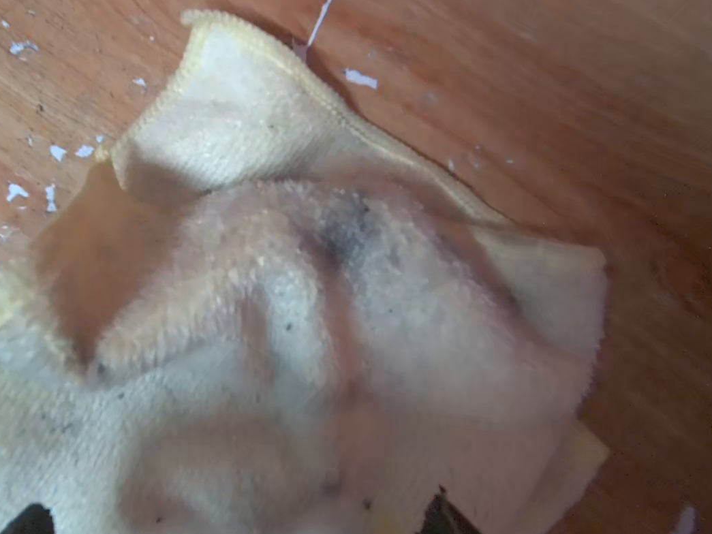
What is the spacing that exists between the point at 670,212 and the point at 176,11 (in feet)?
0.526

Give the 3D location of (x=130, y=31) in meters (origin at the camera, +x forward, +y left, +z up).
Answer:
(0.129, 0.069, 0.068)

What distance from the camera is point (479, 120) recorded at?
153 millimetres

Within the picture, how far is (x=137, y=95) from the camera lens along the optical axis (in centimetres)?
12.8

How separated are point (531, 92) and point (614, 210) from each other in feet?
0.136

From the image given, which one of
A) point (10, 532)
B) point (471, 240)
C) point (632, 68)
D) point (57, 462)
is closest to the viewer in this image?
point (10, 532)

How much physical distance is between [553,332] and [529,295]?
0.010 meters

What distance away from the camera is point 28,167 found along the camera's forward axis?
119mm

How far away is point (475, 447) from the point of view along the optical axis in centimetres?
12.9

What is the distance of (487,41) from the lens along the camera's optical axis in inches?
6.10

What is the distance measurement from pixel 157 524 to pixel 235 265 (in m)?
0.071

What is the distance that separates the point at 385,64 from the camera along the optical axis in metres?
0.147

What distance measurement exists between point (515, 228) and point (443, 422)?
0.060 m

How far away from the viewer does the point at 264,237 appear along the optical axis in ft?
0.314

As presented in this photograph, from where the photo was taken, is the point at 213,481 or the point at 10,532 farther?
the point at 213,481

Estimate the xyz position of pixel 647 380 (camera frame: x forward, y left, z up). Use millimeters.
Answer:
(161, -82, -31)

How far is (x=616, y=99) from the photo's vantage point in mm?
163

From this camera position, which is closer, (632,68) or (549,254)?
(549,254)

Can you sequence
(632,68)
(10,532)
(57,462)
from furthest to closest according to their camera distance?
(632,68) > (57,462) > (10,532)

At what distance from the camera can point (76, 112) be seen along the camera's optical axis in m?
0.124

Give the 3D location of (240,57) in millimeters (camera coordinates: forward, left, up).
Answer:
(122, 32, 54)

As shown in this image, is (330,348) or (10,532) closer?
(10,532)

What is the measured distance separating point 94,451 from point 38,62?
11.0 cm
